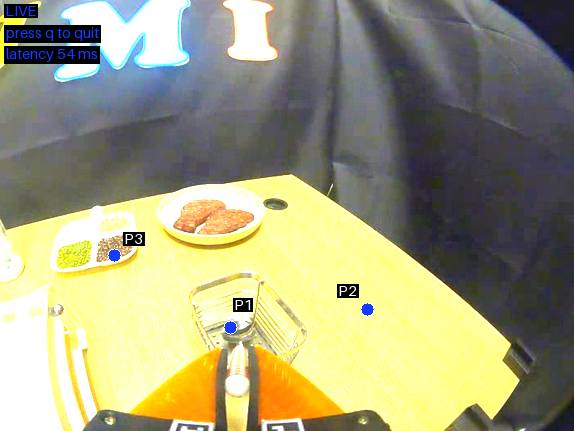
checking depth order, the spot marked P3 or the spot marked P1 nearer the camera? the spot marked P1
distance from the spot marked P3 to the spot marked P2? roughly 37.0 centimeters
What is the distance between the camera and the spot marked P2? roughly 31.1 centimeters
